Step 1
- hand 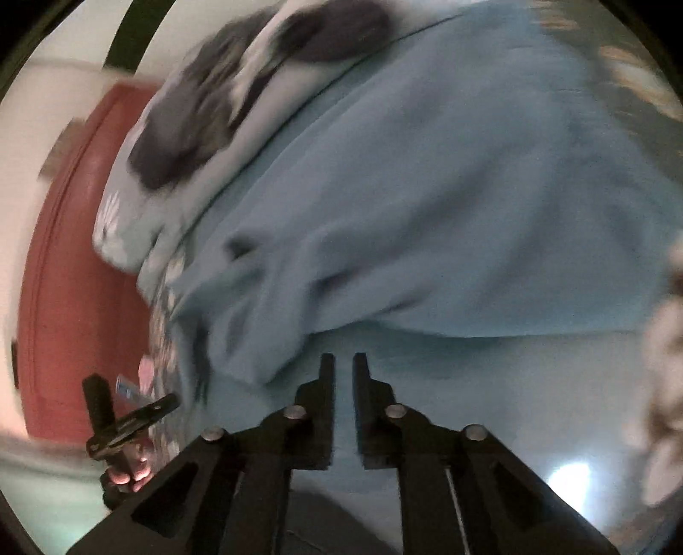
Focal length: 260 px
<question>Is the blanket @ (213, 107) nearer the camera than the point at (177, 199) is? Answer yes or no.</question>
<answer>Yes.</answer>
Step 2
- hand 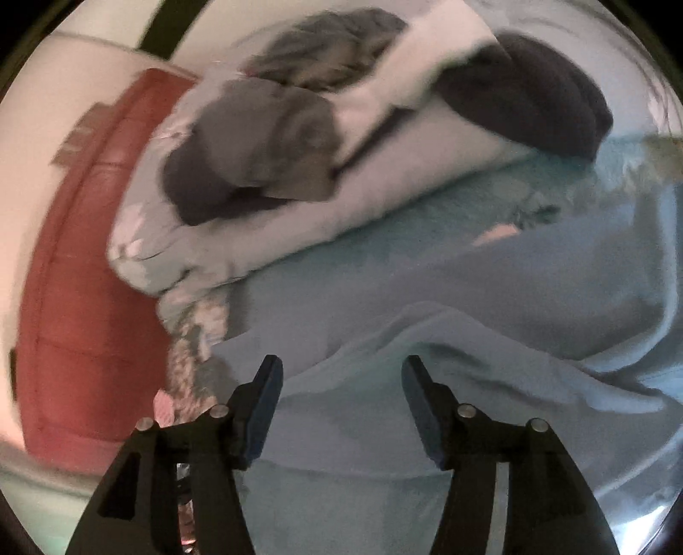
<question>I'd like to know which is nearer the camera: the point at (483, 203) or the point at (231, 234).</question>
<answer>The point at (483, 203).</answer>
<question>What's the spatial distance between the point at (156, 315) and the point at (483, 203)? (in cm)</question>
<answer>79.3 cm.</answer>
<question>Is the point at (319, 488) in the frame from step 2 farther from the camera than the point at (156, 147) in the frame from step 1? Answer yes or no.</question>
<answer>No.</answer>
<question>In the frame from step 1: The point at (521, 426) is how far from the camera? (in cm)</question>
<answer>9.2 cm.</answer>
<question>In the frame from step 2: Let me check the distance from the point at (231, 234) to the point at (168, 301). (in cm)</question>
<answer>35.9 cm.</answer>
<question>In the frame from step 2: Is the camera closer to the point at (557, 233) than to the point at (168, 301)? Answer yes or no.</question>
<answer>Yes.</answer>
